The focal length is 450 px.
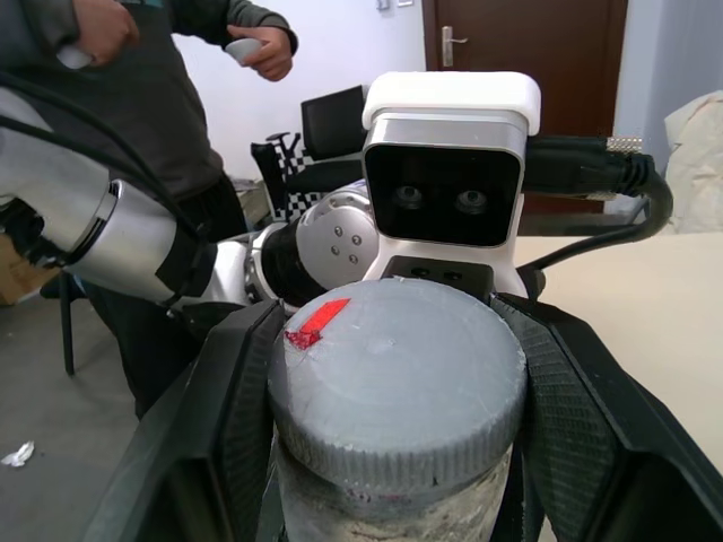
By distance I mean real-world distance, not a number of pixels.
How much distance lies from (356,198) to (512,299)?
0.522 ft

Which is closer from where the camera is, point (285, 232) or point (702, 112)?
point (285, 232)

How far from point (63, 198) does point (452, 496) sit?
10.08 inches

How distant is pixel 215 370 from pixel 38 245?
9.26 inches

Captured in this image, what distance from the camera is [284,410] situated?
0.072 meters

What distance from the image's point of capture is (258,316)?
0.082m

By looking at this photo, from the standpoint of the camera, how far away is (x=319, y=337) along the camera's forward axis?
8.3cm

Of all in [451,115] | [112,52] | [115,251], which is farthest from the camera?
[112,52]

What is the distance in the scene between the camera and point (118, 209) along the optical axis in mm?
264

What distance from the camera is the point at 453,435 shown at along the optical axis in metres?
0.066

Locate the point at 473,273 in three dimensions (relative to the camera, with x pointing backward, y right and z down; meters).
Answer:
(-0.143, 0.039, 0.003)

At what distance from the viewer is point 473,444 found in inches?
2.62

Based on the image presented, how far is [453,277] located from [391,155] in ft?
0.152

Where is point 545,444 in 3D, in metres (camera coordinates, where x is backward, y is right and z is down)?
(-0.072, 0.032, 0.030)

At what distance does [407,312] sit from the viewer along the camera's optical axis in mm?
87

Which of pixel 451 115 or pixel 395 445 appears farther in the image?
pixel 451 115

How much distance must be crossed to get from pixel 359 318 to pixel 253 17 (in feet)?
3.180

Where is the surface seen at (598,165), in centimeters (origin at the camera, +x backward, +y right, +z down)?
(-11.9, 6.6, -2.6)

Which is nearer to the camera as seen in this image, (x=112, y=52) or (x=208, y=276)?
(x=208, y=276)

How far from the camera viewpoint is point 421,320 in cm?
8.5

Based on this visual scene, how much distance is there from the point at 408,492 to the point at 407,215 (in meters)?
0.089

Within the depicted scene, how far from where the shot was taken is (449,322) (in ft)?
0.276

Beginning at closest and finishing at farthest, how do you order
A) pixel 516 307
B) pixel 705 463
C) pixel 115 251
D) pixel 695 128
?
pixel 705 463 < pixel 516 307 < pixel 115 251 < pixel 695 128
